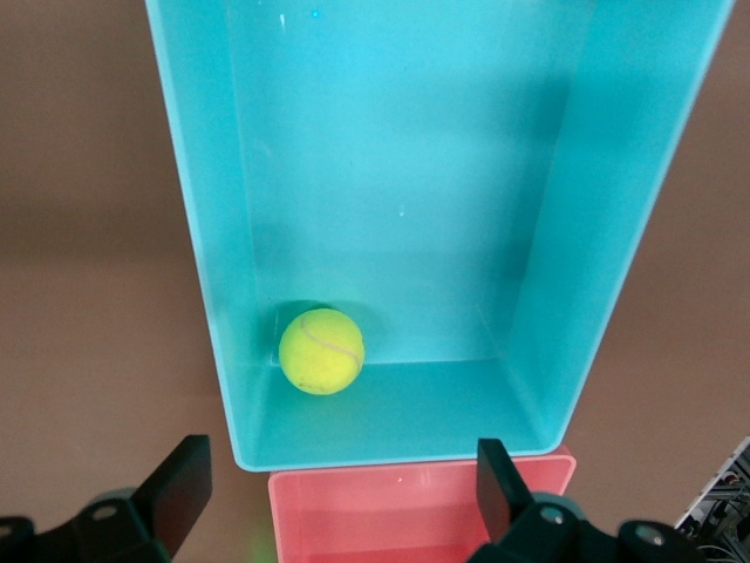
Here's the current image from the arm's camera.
Operator: What's the actual width across the yellow-green tennis ball?
Robot: 62 millimetres.
Operator: How far away does the yellow-green tennis ball sit from the point where this was shot?
Robot: 321 millimetres.
Operator: Would you say the pink bin @ <404, 513> or the blue bin @ <438, 170> is farther from the camera?
Robot: The pink bin.
